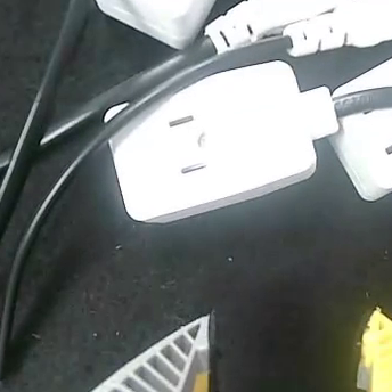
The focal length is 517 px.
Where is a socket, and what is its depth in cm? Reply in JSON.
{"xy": [216, 142], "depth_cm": 13.1}
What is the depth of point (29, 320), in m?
0.150
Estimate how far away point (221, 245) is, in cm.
15.3
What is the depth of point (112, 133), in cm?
13.1
